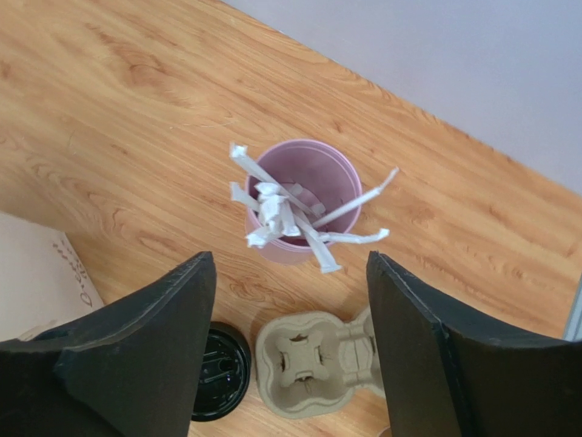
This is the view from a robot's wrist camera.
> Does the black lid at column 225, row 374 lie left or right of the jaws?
Left, judging by the image.
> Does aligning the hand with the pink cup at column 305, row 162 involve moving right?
yes
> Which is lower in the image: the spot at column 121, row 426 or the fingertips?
In the image, the spot at column 121, row 426 appears lower than the fingertips.
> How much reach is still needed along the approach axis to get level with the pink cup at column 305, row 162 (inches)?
About 8.7 in.
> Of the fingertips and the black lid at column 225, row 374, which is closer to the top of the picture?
The fingertips are closer to the top edge than the black lid at column 225, row 374.
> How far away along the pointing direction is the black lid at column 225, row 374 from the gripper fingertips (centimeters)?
It's 4.8 cm.
